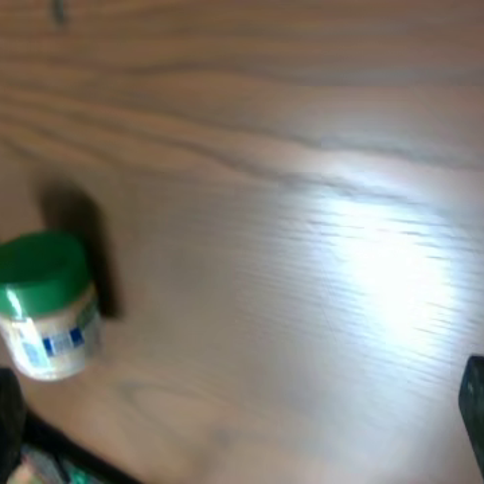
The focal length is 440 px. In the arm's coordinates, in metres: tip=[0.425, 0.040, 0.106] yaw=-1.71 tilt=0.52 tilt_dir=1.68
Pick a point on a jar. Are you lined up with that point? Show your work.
Jar: pixel (36, 281)
Going straight down, the gripper lands at: (368, 197)
Error right in the picture ≈ -0.175 m
Error up in the picture ≈ -0.081 m
Picture right, in the arm's axes = (cos(yaw), sin(yaw)) = (cos(-1.71), sin(-1.71)) = (-0.139, -0.990)
Picture up, in the arm's axes = (-sin(yaw), cos(yaw)) = (0.990, -0.139)
Move = error right * picture right + error up * picture up = -0.175 * (-0.139, -0.990) + (-0.081) * (0.990, -0.139) = (-0.056, 0.185) m
New position = tip + move = (0.425, 0.040) + (-0.056, 0.185) = (0.369, 0.225) m
Length of the move = sqrt((-0.056)^2 + 0.185^2) = 0.193 m
Lined up (within 0.02 m)? 0.193 >= 0.02, so no
